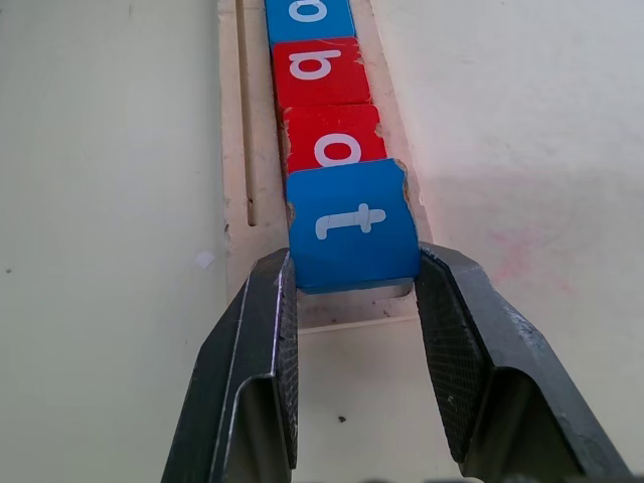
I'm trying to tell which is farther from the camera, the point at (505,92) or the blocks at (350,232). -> the point at (505,92)
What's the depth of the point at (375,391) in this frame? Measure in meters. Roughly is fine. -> roughly 0.10 m
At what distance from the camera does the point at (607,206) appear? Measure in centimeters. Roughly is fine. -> roughly 13 cm
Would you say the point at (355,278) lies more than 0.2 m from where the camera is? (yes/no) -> no
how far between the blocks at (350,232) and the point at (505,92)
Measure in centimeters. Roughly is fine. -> roughly 10 cm
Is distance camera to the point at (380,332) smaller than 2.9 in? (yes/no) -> no
